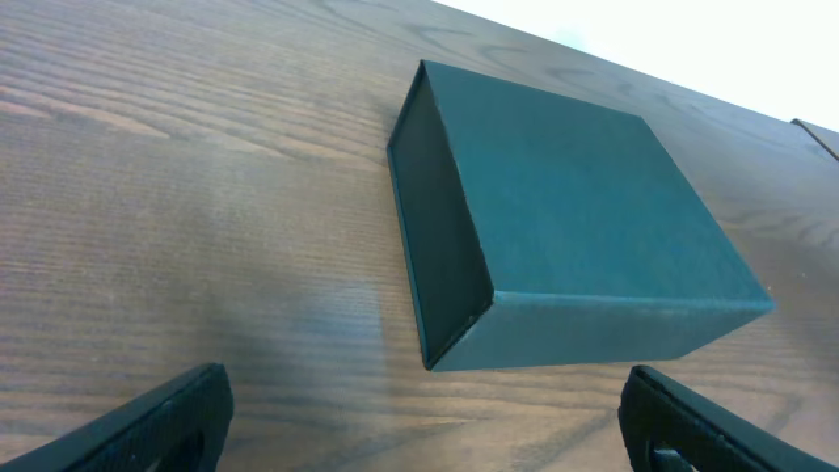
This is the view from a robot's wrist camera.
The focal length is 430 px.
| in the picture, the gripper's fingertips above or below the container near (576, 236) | below |
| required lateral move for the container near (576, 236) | right |
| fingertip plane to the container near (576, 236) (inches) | 5 |
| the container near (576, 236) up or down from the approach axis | down |
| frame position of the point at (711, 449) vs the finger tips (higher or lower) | lower |
